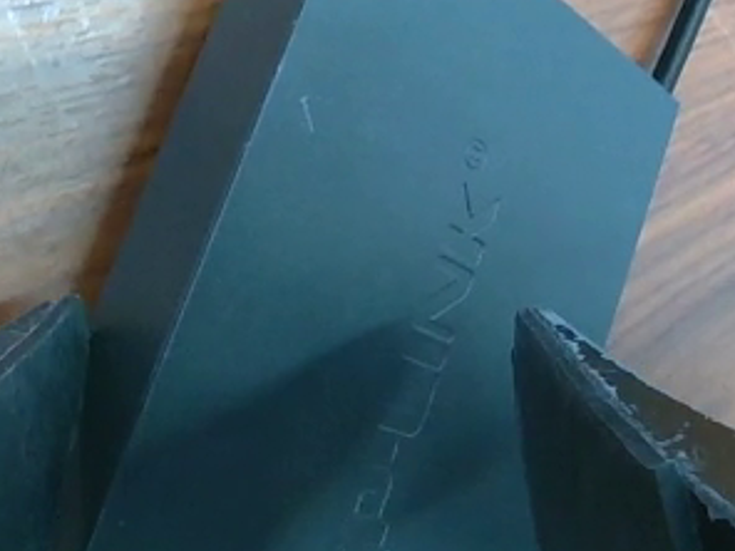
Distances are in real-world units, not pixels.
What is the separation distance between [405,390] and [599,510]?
2.37 inches

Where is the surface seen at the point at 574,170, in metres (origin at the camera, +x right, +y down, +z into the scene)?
(0.039, -0.020, 0.181)

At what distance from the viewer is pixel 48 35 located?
0.512 ft

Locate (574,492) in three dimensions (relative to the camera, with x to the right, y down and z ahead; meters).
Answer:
(0.024, 0.025, 0.116)

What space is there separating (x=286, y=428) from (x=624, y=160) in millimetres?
87

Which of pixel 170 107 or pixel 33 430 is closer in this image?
pixel 33 430

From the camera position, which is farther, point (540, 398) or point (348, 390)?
point (348, 390)

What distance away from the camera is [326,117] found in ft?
0.478

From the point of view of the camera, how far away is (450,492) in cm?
17.2

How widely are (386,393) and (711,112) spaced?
0.143 m

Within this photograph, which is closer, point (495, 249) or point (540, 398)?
point (540, 398)

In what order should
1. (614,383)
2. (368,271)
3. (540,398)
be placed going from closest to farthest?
1. (614,383)
2. (540,398)
3. (368,271)

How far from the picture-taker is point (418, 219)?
159 mm

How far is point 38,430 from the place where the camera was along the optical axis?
125mm

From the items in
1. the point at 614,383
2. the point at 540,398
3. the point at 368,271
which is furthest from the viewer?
the point at 368,271

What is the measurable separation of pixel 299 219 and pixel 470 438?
2.12 inches

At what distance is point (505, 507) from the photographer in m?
0.181

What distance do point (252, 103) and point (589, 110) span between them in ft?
0.235

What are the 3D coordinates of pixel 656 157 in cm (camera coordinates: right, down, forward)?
(5.8, -2.4, 19.5)

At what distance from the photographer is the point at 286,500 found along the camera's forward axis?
150mm

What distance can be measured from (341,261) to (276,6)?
4.1 centimetres

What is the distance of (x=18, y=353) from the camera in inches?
4.73

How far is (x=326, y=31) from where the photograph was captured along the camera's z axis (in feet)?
0.471
